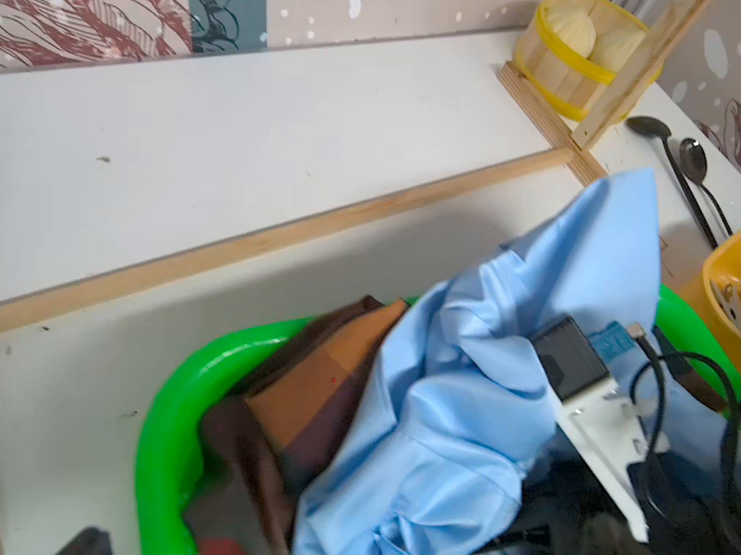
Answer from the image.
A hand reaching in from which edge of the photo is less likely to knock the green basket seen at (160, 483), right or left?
right
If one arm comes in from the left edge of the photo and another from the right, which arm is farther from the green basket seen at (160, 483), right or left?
right
